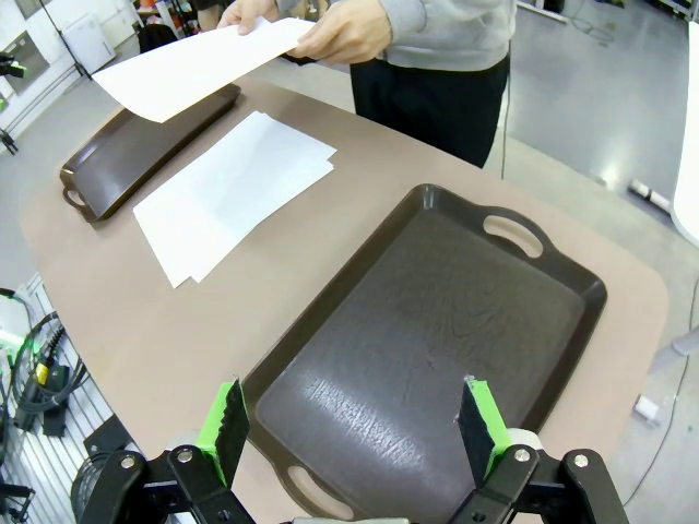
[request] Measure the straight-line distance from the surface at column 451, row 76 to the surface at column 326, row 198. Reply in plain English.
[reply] Looks like 0.342 meters.
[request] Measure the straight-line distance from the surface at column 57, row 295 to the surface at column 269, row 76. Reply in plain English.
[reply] Looks like 2.178 meters.
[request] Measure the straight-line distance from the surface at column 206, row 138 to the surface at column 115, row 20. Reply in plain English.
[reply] Looks like 4.146 meters.
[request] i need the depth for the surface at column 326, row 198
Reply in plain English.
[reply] Its depth is about 0.565 meters.
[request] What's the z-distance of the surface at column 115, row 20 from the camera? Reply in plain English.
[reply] About 3.068 meters from the camera.
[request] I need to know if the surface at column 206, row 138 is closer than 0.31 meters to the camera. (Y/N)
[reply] N
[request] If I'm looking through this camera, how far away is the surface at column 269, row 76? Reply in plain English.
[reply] That's 2.301 meters.
